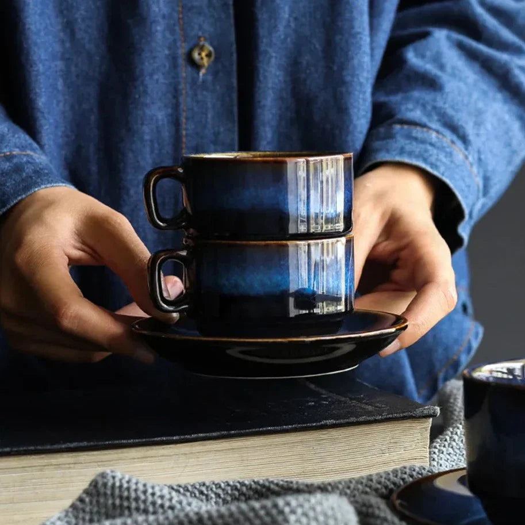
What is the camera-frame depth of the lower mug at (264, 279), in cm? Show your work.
Edges: (149, 284), (354, 278)
Real span across the view ≈ 10.5 cm
Span in the image = √((354 - 149)² + (284 - 278)²) = 205 px
Focal length ≈ 1620 px
Distance = focal length × real span / span in the image = 1620 × 10.5 / 205 = 83.0 cm
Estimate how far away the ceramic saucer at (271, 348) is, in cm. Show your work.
Edges: (135, 334), (406, 324)
Real span across the view ≈ 13.5 cm
Span in the image = √((406 - 135)² + (334 - 324)²) = 271 px
Distance = focal length × real span / span in the image = 1620 × 13.5 / 271 = 80.7 cm
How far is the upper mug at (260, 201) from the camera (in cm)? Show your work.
Edges: (143, 195), (352, 195)
Real span across the view ≈ 10.6 cm
Span in the image = 352 - 143 = 209 px
Distance = focal length × real span / span in the image = 1620 × 10.6 / 209 = 82.2 cm
